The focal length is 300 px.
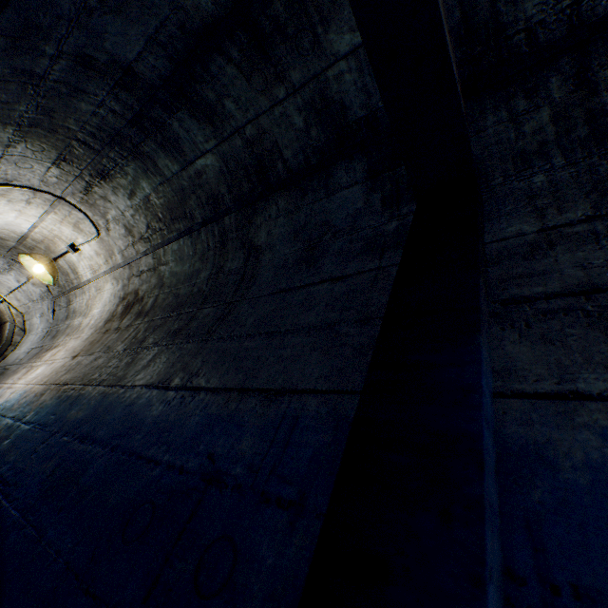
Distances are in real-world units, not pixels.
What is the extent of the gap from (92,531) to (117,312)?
2.80 m

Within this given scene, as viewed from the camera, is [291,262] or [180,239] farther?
[180,239]

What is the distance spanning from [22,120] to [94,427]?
2.12 metres

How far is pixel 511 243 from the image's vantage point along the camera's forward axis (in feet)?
3.55

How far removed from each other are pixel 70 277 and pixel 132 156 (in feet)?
9.37

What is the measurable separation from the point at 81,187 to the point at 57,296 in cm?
276

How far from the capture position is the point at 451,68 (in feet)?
2.58

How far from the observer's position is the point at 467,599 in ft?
0.88

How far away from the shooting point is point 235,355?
1.46 m

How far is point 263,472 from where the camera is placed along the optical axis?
857 mm

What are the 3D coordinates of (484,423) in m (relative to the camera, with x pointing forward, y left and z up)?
(0.38, -0.23, -0.15)

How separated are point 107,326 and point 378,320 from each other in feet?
10.4

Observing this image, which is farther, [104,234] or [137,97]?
[104,234]

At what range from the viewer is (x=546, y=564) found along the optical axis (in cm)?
47

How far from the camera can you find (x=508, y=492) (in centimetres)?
56

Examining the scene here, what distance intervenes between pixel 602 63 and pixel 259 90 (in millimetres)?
1617

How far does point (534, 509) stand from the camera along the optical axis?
0.52 meters

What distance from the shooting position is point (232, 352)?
150 cm

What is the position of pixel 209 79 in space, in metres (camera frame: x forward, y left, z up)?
(1.87, 0.58, 1.38)

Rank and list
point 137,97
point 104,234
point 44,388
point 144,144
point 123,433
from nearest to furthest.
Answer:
point 123,433 → point 137,97 → point 144,144 → point 44,388 → point 104,234

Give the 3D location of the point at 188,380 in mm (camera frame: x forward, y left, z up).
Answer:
(1494, 567, -376)

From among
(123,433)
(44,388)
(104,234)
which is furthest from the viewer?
(104,234)

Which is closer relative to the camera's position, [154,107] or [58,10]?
[58,10]
